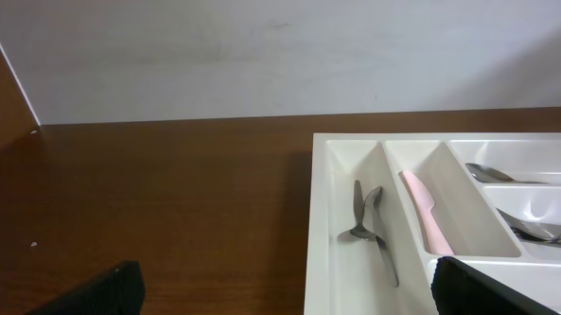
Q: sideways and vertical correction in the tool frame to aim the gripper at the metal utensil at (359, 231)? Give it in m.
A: 0.076 meters right / 0.140 meters down
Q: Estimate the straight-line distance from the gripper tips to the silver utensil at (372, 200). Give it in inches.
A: around 11.7 inches
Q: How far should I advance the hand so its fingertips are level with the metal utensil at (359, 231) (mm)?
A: around 200 millimeters
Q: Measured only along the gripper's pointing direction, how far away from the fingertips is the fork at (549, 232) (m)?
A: around 0.181 meters
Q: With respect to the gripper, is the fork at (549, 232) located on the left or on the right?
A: right
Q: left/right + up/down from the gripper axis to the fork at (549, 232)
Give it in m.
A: 0.266 meters right / 0.126 meters down
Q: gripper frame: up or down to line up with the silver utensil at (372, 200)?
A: down
